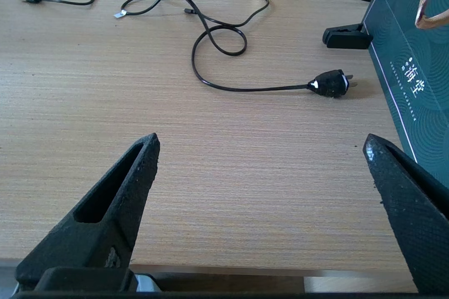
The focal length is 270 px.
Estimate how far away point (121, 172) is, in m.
0.091
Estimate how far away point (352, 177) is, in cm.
29.7
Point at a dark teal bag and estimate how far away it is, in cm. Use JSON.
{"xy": [440, 64], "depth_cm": 27.2}
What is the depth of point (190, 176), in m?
0.288
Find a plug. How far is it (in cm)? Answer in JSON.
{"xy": [329, 84], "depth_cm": 34.5}
